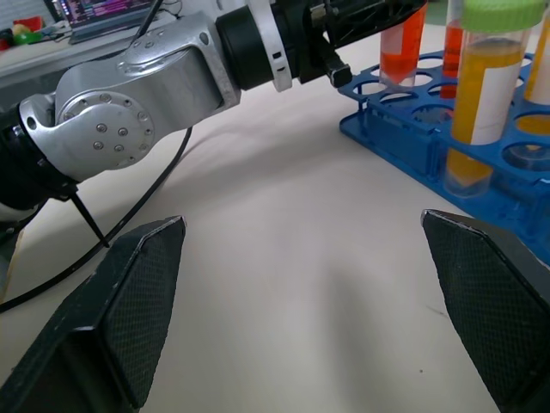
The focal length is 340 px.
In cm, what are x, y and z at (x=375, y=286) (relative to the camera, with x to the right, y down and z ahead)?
(5.7, 4.4, 18.5)

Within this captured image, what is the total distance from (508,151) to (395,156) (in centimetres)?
7.7

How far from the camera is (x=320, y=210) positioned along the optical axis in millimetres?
245

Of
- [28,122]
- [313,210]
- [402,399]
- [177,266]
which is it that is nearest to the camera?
[177,266]

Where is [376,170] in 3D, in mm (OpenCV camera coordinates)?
(83, -28, 267)

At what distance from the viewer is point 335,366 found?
157 millimetres

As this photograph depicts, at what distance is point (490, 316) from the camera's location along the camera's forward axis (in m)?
0.069

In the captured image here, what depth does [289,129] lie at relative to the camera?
0.343 m

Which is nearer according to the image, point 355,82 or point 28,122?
point 28,122

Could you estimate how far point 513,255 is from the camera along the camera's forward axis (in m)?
0.067

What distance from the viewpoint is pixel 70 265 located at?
0.845ft

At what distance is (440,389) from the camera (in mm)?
139

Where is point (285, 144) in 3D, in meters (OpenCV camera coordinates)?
(0.013, -0.058, 0.322)

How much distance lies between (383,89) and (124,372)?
0.901ft

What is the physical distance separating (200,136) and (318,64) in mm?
187

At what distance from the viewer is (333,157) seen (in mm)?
293

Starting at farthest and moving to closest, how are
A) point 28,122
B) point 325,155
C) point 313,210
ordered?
1. point 325,155
2. point 313,210
3. point 28,122

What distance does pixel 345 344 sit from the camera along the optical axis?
0.538 feet

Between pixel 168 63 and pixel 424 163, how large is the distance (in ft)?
0.583

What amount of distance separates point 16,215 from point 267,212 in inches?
6.57

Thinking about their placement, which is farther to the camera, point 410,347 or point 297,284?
point 297,284

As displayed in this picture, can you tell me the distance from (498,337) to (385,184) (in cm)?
19.5
